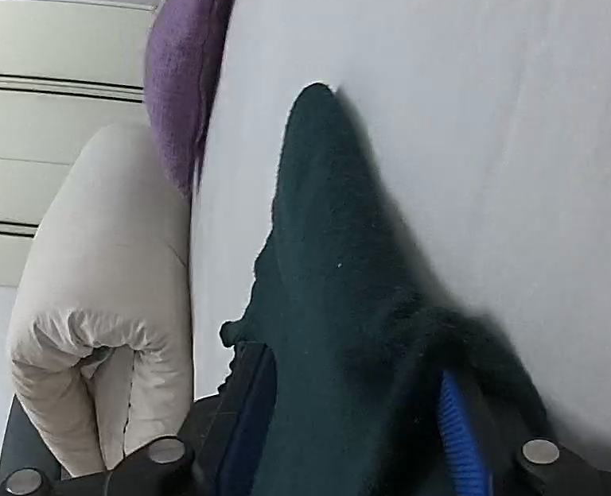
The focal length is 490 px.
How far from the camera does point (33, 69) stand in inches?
82.57

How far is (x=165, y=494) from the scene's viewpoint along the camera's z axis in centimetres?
6.9

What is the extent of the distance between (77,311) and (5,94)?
6.488 feet

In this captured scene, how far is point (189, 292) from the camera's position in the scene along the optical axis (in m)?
0.904

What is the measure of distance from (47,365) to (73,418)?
0.200 m

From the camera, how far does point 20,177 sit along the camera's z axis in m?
2.313

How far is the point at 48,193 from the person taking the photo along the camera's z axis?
2395mm

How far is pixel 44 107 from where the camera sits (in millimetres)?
2192

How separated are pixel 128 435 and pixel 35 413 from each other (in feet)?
0.701

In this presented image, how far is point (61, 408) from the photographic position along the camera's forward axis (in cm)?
91.6

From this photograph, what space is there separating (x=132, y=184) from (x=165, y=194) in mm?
79

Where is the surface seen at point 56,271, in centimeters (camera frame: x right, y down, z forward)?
(-45.9, 4.4, 82.5)

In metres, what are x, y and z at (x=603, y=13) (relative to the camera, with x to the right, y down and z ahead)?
(0.074, -0.060, 0.099)

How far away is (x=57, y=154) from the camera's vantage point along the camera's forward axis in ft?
7.599

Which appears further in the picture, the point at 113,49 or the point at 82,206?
the point at 113,49

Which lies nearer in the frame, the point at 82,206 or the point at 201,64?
the point at 201,64

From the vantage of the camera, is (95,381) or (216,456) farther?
(95,381)

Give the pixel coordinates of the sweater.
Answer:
[344,325]
